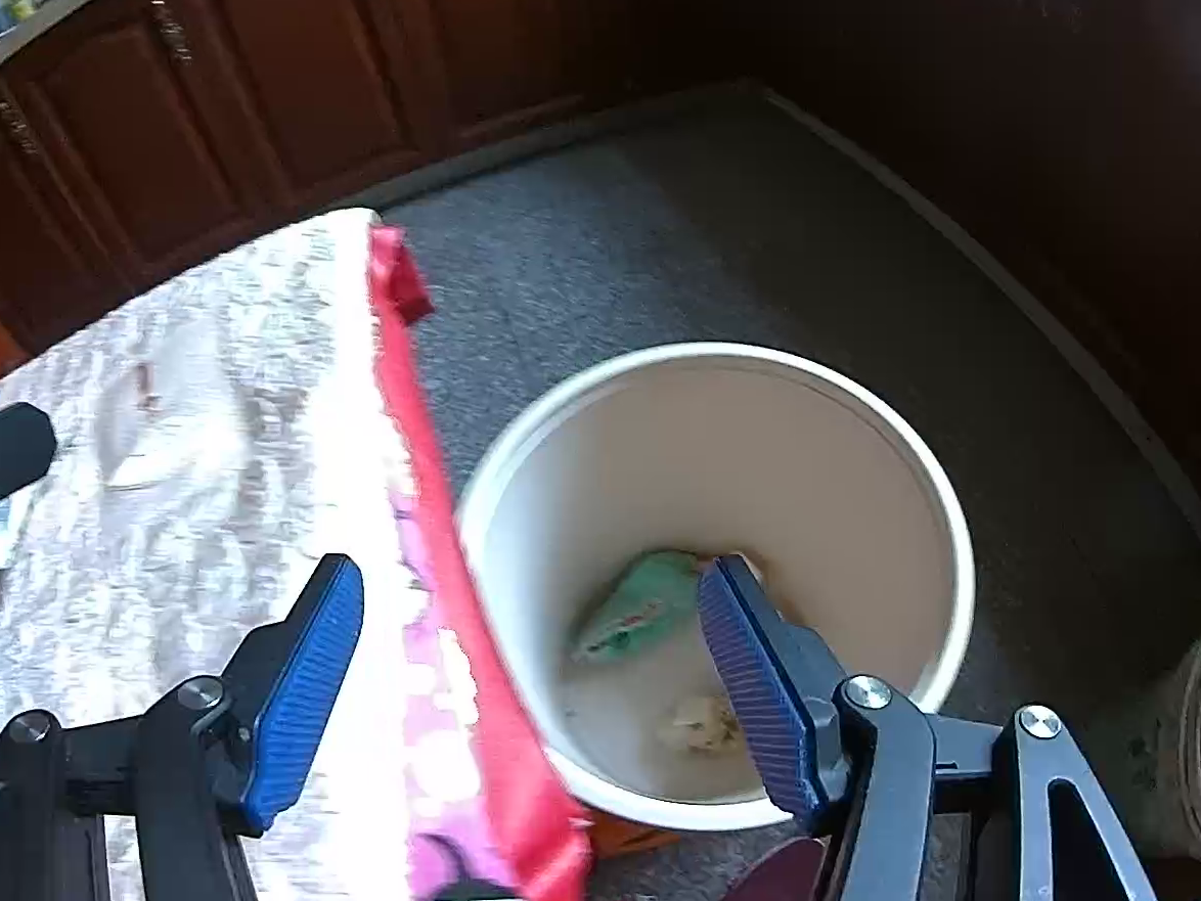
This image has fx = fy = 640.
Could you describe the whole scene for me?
A black gripper with blue finger pads reaches in over a pale cloth with a red and pink border and an open round bin. Inside the bin are a green crumpled item and some beige scraps. Behind them are a grey floor and reddish-brown wooden cabinets.
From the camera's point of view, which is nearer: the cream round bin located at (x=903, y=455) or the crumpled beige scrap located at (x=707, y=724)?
I'd say the cream round bin.
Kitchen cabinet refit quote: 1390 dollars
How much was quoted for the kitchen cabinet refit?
1390 dollars
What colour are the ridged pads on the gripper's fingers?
Blue
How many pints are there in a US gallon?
There are eight pints in a US gallon.
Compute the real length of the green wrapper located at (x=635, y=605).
Estimated 12.9 centimeters.
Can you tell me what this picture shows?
A gripper with two fingers is held over a round, pale bin with a few bits of rubbish in it, next to a surface covered by a light cloth with a red edge.
